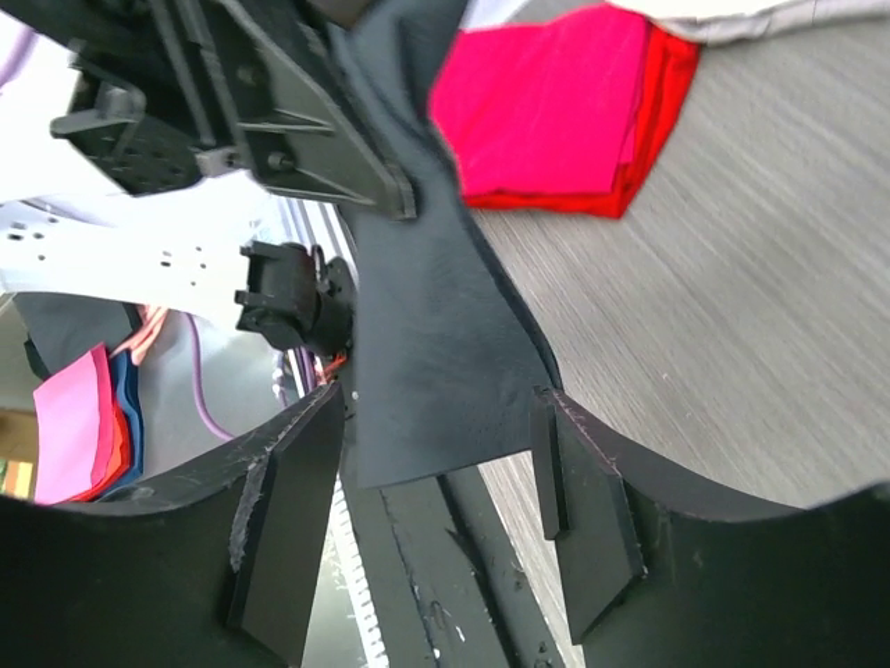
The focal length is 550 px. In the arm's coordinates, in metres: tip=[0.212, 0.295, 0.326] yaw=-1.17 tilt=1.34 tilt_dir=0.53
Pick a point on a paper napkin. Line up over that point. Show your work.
Paper napkin: at (431, 350)
Where the gripper would land: (484, 423)
Offset right in the picture ≈ -0.009 m
Offset up in the picture ≈ 0.020 m
Picture right, in the arm's axes = (cos(yaw), sin(yaw)) = (cos(-1.17), sin(-1.17)) = (0.390, -0.921)
Picture up, in the arm's axes = (-sin(yaw), cos(yaw)) = (0.921, 0.390)
Move = offset right × picture right + offset up × picture up = -0.009 × (0.390, -0.921) + 0.020 × (0.921, 0.390) = (0.015, 0.016) m
Goal = tip + move = (0.212, 0.295) + (0.015, 0.016) = (0.227, 0.311) m
Distance to move = √(0.015² + 0.016²) = 0.022 m
Already lined up (within 0.02 m)? 0.022 ≥ 0.02, so no
